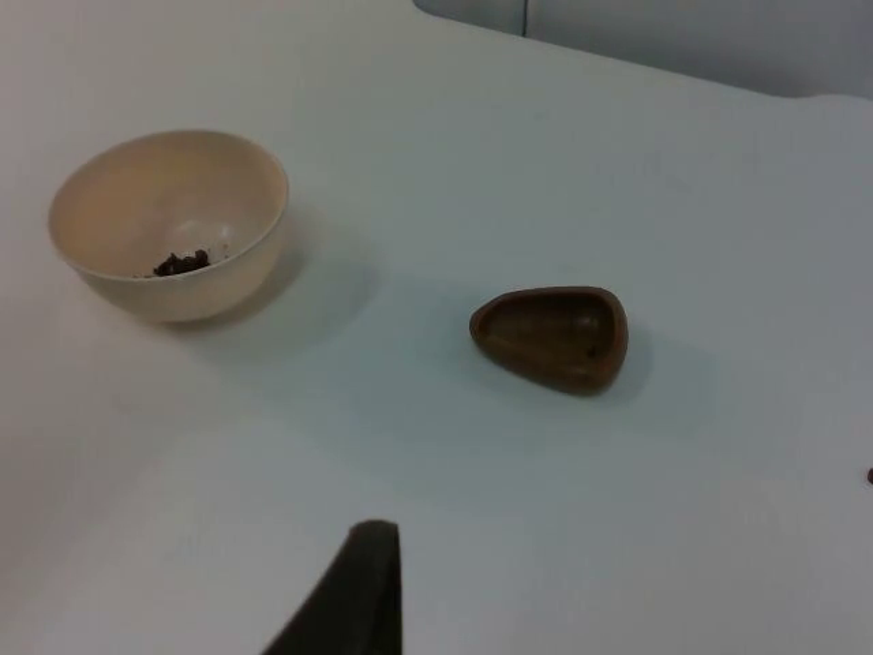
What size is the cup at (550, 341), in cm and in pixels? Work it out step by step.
Physical size ≈ 9.1 cm
Edge pixels: (474, 341), (628, 341)
Apparent size = 628 - 474 = 154 px
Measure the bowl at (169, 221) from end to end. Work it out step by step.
Physical size ≈ 13.8 cm
Edge pixels: (48, 226), (283, 226)
Apparent size = 283 - 48 = 235 px
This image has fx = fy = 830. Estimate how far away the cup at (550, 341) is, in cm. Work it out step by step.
Distance = focal length · physical size / apparent size = 830 · 9.1 / 154 = 49.0 cm
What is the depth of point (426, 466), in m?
0.46
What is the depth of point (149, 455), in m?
0.47
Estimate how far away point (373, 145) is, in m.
0.66
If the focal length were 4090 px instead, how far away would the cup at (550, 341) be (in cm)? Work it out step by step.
Distance = focal length · physical size / apparent size = 4090 · 9.1 / 154 = 241.7 cm
